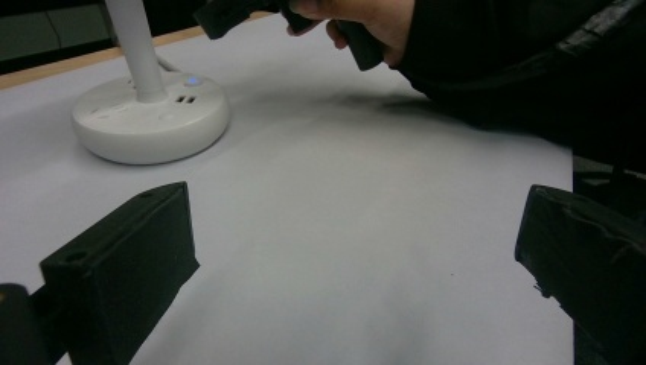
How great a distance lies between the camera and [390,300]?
0.170m

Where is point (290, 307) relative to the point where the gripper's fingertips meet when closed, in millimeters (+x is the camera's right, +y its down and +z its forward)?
(-26, 56, 51)

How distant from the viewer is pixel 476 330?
0.523 ft

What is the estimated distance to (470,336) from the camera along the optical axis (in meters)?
0.157

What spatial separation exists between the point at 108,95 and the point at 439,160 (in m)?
0.278

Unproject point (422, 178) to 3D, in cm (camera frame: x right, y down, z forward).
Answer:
(7.8, -0.2, 25.4)

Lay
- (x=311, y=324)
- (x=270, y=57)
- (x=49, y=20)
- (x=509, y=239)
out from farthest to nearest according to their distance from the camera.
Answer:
(x=49, y=20), (x=270, y=57), (x=509, y=239), (x=311, y=324)

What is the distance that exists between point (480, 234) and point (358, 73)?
0.276m

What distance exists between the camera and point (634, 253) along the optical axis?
0.060 m

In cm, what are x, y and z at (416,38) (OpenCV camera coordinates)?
(7.7, -11.5, 26.4)

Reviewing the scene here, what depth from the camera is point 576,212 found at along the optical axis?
0.072m

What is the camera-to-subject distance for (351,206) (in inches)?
8.84

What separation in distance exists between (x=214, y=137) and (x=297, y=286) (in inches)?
5.81

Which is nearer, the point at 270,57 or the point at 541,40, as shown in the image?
the point at 541,40

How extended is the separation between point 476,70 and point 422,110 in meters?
0.079

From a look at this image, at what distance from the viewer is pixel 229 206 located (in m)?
0.217

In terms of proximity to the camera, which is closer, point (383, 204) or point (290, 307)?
point (290, 307)

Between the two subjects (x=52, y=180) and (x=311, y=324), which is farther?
(x=52, y=180)

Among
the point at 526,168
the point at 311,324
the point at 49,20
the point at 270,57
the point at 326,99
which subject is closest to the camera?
the point at 311,324

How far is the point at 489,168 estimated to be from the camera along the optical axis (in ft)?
0.889

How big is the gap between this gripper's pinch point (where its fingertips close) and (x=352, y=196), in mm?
120

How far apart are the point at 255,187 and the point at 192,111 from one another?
0.081 m

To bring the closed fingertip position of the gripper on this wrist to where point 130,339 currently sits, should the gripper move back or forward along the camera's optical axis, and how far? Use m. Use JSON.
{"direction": "back", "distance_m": 0.046}

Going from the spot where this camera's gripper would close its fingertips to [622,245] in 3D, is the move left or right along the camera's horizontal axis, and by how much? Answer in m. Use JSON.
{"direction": "right", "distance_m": 0.046}

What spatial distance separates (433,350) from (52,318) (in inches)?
5.74

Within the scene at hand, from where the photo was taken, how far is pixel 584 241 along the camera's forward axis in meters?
0.069

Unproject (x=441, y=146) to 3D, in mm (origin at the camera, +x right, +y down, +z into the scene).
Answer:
(106, -31, 293)
